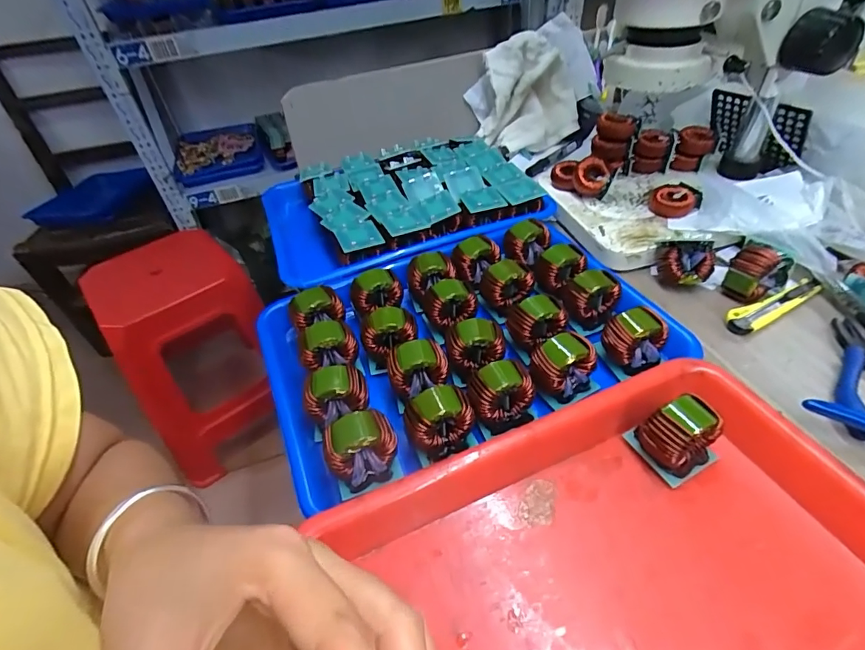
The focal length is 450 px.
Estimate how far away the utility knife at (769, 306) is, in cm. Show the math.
Edge pixels: (726, 327), (821, 287)
Real span across the line of sight ~ 9.7 cm
Span in the image = sqrt((821 - 726)**2 + (327 - 287)**2) = 103 px
Depth = focal length * real span / span in the image = 450 * 9.7 / 103 = 42.4 cm
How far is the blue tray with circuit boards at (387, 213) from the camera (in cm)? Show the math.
Edge pixels: (276, 265), (535, 181)
Real span across the line of sight ~ 34.7 cm
Span in the image = sqrt((535 - 276)**2 + (265 - 181)**2) = 272 px
Depth = focal length * real span / span in the image = 450 * 34.7 / 272 = 57.4 cm
